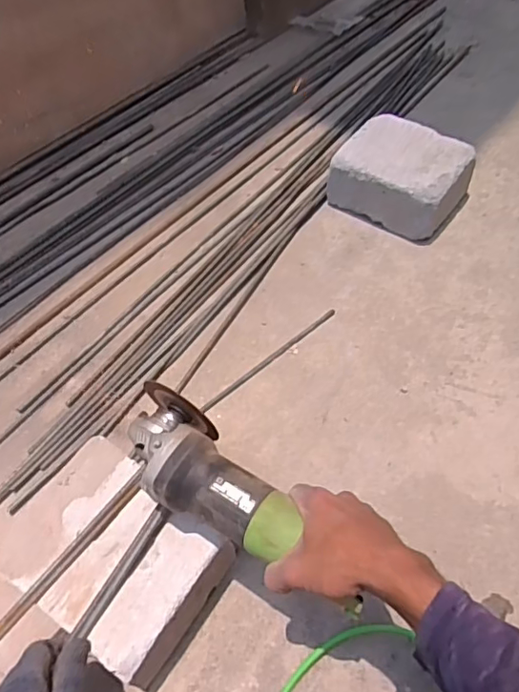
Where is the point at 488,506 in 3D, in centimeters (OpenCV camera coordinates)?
(27.7, 19.4, 65.9)

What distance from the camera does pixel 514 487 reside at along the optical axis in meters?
0.673

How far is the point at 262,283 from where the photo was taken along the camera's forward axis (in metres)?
0.896

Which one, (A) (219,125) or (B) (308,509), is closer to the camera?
(B) (308,509)

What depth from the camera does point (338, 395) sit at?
76.5 cm

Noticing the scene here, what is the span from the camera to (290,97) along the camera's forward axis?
1.252m

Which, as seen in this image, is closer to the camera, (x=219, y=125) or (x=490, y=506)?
(x=490, y=506)

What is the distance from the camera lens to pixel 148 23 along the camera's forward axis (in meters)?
1.240

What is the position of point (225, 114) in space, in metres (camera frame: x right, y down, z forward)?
(-0.075, -0.514, 1.214)

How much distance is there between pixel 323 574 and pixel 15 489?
0.470 m

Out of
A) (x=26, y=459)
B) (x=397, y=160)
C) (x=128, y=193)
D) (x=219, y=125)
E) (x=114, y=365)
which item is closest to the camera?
(x=26, y=459)

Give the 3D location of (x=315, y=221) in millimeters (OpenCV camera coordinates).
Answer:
(101, -225, 985)

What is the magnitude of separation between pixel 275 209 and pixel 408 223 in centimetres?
24.3

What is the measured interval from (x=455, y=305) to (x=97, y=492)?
1.928ft

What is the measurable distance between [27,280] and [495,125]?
0.984 meters

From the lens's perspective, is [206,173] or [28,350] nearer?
[28,350]

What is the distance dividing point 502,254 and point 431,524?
0.495 meters

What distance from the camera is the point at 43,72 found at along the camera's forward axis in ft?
3.723

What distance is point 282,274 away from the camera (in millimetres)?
908

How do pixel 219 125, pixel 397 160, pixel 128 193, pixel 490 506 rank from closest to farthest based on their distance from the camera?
pixel 490 506, pixel 397 160, pixel 128 193, pixel 219 125

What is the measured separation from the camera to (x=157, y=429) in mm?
537

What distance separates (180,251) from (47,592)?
583 mm

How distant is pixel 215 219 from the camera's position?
0.996 meters
